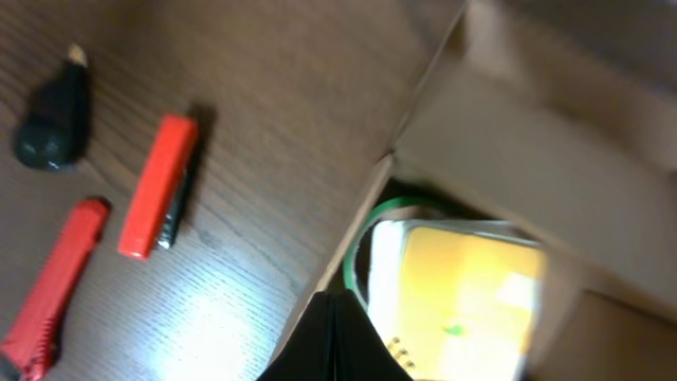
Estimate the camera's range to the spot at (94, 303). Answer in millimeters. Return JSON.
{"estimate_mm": 271}
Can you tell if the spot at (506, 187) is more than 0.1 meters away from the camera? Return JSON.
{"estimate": true}
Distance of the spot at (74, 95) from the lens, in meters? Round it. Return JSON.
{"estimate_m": 0.26}
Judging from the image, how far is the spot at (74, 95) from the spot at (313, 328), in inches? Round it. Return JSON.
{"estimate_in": 11}
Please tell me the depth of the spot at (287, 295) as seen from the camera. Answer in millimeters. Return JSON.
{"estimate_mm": 269}
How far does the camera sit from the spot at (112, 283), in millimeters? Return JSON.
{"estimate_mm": 270}
